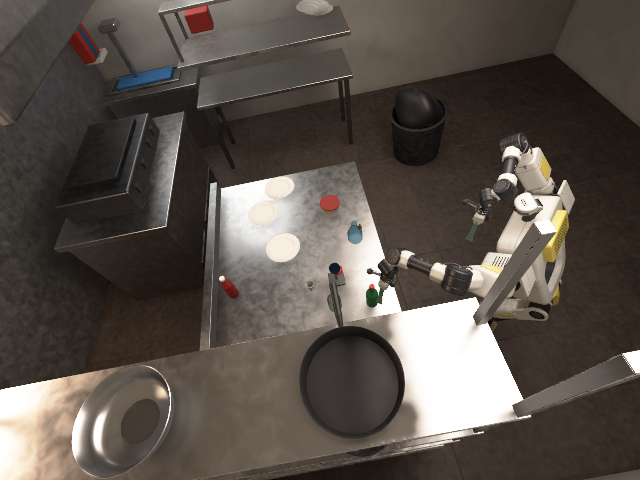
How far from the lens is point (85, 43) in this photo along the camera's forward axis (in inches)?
137.40

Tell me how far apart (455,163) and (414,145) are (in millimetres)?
591

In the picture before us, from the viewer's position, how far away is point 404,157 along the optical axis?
12.327ft

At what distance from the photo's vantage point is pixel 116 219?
8.281ft

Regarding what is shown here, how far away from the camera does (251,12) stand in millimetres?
3772

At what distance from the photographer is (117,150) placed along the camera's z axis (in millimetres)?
2585

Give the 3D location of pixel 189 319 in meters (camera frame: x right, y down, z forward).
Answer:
(-1.216, 0.741, 3.088)

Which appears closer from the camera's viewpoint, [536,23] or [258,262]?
[258,262]

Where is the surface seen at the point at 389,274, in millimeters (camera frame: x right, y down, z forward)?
(317, 157, 1511)

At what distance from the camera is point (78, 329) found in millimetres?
2929

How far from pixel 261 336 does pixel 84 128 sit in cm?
321.2

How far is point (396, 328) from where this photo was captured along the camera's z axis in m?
0.98

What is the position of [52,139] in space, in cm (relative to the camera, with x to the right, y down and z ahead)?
(-247.5, -93.0, 306.7)

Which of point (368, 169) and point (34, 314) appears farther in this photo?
point (368, 169)

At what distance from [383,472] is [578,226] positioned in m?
2.76

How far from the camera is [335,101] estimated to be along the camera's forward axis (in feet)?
15.57

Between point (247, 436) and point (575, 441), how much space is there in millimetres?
2453

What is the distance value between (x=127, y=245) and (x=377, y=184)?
2527 mm

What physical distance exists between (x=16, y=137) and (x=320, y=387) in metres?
3.28

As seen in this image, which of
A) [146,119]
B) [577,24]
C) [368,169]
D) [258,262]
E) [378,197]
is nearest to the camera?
[258,262]

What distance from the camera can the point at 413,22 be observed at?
4.11m

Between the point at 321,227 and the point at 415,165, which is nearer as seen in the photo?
the point at 321,227

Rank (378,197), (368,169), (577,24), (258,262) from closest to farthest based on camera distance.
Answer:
(258,262) → (378,197) → (368,169) → (577,24)
